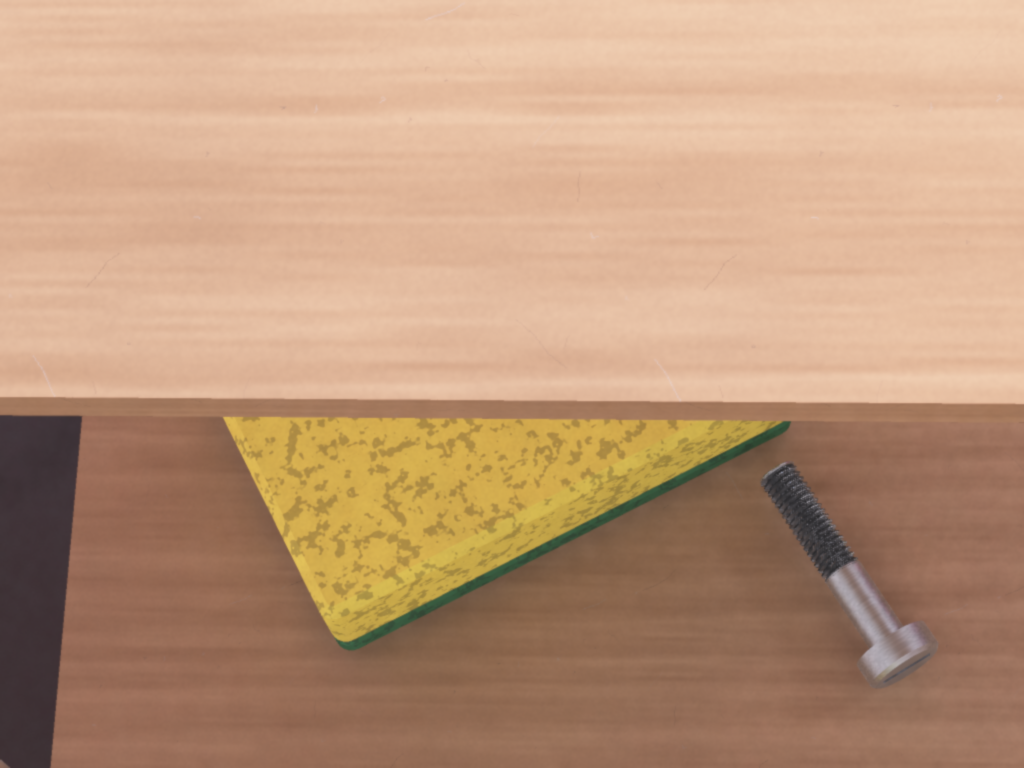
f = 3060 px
Out of the bolt seen at (850, 583) and point (3, 150), which is closer in?
A. point (3, 150)
B. the bolt seen at (850, 583)
A.
Is the camera more than 26 centimetres away from point (176, 429)?
A. Yes
B. No
A.
How far is point (51, 480) from me, looking through this camera?
A. 394.5 centimetres
B. 240.8 centimetres
C. 89.7 centimetres
D. 147.0 centimetres
C.
camera distance: point (339, 39) less than point (469, 421)?
A. Yes
B. No
A.
Compute the norm of the vector from the bolt seen at (850, 583) to point (141, 418).
A. 23.9 centimetres
B. 14.7 centimetres
B.
Tell me how far into the scene point (985, 192) sits, measured from the camera.
A. 33.9 centimetres
B. 62.0 centimetres
A.
